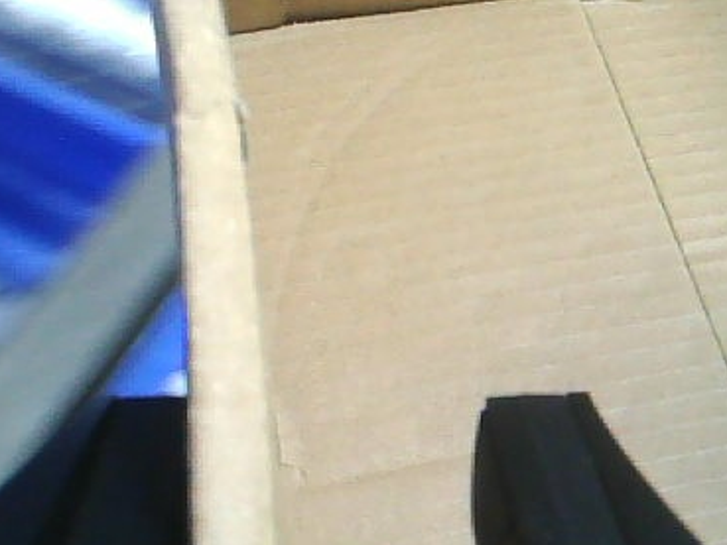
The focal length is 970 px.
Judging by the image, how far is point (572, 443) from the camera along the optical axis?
0.320ft

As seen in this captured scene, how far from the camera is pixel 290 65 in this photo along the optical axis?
0.356m

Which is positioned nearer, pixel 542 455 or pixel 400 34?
pixel 542 455

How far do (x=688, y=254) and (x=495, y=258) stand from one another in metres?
0.063

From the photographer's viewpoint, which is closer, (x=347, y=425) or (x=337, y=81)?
(x=347, y=425)

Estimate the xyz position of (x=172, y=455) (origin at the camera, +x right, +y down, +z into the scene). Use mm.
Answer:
(-18, 18, 96)

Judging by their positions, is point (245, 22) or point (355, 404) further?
point (245, 22)

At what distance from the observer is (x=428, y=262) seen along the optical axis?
310 millimetres

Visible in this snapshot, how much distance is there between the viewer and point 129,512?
3.45 inches

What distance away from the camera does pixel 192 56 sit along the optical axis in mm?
108

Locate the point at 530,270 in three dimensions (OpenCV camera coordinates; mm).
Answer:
(53, -1, 313)

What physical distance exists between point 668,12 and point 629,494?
31.6 cm

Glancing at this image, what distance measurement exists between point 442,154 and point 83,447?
0.246 m

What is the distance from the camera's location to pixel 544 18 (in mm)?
360

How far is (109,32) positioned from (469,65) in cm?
14.3

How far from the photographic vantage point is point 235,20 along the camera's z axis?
1.181 ft

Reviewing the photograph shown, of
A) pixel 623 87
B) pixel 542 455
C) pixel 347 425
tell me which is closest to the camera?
pixel 542 455

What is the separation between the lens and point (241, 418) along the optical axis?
0.087 meters

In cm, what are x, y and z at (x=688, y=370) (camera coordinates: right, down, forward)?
(9.9, 2.9, 30.5)

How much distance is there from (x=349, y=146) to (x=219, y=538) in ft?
0.840

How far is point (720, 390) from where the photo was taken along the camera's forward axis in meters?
0.302

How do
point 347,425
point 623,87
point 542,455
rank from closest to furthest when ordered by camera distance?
point 542,455 < point 347,425 < point 623,87

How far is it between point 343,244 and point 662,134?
0.118m
